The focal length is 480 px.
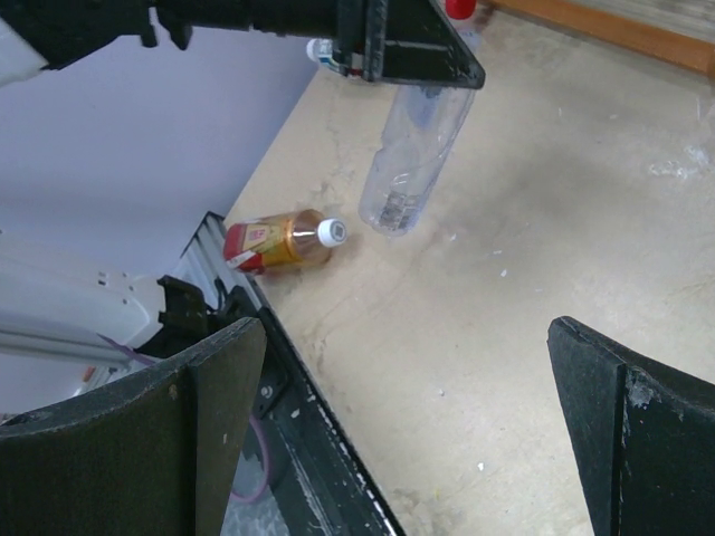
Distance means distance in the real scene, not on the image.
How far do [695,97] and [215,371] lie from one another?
40.0 cm

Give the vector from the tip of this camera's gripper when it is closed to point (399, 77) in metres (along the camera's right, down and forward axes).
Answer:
(0.012, -0.139, 0.159)

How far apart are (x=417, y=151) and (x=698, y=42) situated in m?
0.221

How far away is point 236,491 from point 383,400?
243mm

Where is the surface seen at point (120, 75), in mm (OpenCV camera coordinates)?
(-311, -254, 671)

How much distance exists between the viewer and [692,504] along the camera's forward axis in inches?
2.71

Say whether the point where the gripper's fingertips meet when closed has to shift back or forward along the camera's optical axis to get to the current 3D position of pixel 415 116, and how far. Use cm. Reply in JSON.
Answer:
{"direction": "forward", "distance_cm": 21.0}

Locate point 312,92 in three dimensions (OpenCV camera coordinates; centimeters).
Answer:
(-6.6, -26.4, 73.7)

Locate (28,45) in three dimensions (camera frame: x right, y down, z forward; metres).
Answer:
(-0.184, -0.125, 0.291)

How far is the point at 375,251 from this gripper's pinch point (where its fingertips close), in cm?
39.7

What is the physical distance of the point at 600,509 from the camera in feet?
0.341

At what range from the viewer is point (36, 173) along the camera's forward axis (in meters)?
0.697

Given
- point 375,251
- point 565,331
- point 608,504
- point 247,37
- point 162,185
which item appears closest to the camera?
point 608,504

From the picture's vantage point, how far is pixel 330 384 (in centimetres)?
53.6

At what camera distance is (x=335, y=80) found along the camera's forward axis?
700 mm

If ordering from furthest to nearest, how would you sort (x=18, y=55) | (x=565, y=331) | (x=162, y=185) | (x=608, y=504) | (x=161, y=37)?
1. (x=162, y=185)
2. (x=161, y=37)
3. (x=18, y=55)
4. (x=565, y=331)
5. (x=608, y=504)

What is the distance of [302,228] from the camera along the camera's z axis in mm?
562

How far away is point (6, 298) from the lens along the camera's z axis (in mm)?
442

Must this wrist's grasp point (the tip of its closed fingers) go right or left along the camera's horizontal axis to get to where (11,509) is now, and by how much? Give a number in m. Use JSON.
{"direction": "left", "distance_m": 0.057}

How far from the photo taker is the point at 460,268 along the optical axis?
45.4 centimetres

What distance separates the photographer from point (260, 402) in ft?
1.959

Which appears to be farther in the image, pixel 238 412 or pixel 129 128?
pixel 129 128

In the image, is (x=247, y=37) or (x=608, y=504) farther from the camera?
(x=247, y=37)

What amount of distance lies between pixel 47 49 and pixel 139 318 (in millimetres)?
283

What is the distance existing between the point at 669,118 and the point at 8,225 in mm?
817

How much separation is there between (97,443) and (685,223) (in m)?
0.376

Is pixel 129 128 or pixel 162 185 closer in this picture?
pixel 129 128
